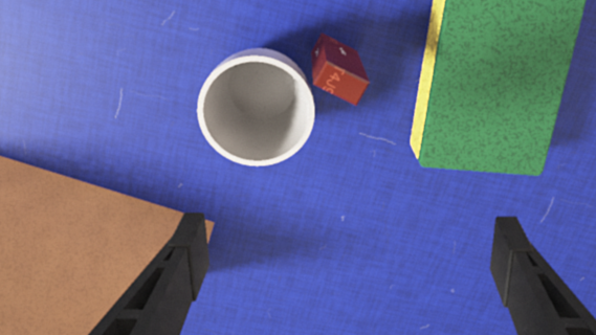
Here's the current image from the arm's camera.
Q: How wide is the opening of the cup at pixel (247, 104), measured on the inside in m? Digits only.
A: 0.043
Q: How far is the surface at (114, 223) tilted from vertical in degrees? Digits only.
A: 23
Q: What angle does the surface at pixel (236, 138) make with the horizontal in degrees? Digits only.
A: 82
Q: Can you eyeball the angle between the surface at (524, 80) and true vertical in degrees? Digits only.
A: 90
